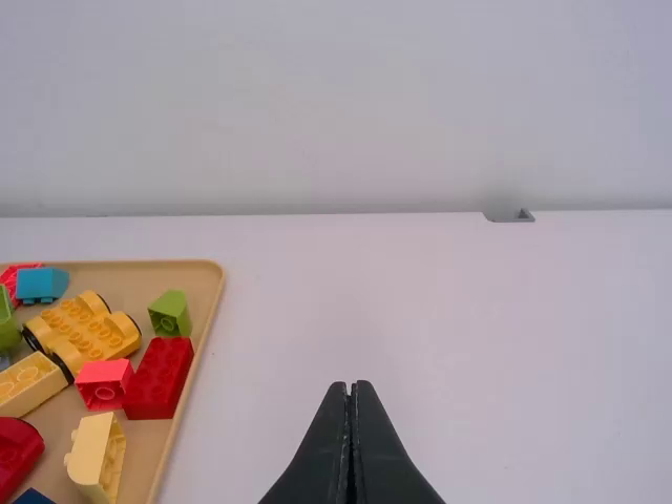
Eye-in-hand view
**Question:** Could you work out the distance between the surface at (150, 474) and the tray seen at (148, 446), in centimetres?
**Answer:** ~2.2 cm

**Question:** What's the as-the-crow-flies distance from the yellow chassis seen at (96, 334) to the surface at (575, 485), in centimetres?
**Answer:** ~37.4 cm

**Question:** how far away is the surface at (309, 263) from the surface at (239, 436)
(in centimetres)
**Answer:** ~21.8 cm

